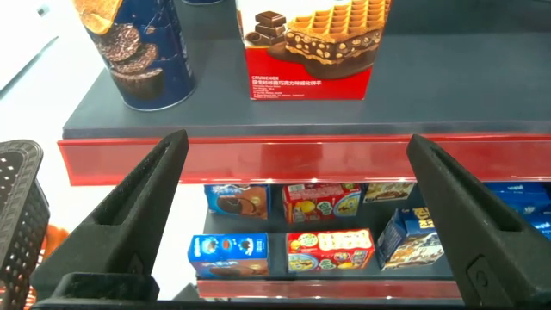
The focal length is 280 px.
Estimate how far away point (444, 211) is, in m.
0.097
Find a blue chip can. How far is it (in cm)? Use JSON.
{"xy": [133, 26], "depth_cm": 18.1}
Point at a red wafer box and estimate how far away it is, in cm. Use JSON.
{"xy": [336, 249], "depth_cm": 49.4}
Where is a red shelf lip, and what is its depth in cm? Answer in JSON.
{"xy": [215, 288], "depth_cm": 52.2}
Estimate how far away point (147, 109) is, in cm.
22.7
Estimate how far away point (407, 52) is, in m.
0.270
